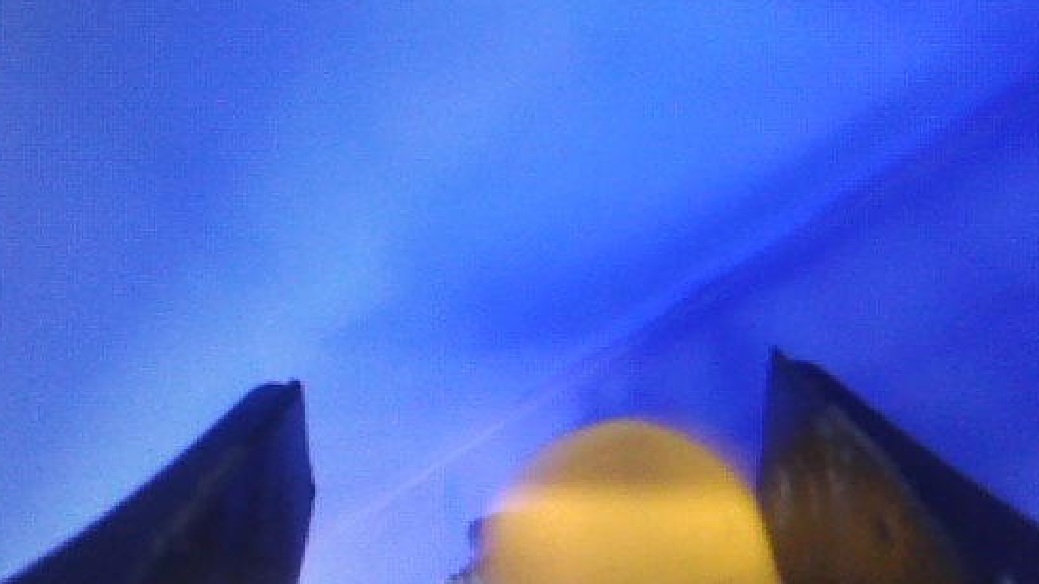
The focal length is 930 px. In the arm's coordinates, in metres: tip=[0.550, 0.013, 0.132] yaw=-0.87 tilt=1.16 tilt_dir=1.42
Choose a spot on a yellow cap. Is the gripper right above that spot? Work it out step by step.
Yellow cap: pixel (634, 535)
Where the gripper would land: (705, 456)
Offset right in the picture ≈ -0.006 m
Offset up in the picture ≈ -0.010 m
Picture right, in the arm's axes = (cos(yaw), sin(yaw)) = (cos(-0.87), sin(-0.87)) = (0.645, -0.764)
Picture up, in the arm's axes = (-sin(yaw), cos(yaw)) = (0.764, 0.645)
Move = offset right × picture right + offset up × picture up = -0.006 × (0.645, -0.764) + (-0.010) × (0.764, 0.645) = (-0.012, -0.002) m
Goal = tip + move = (0.550, 0.013) + (-0.012, -0.002) = (0.538, 0.011) m
Length of the move = √((-0.012)² + (-0.002)²) = 0.012 m
Lined up (within 0.02 m)? 0.012 < 0.02, so yes
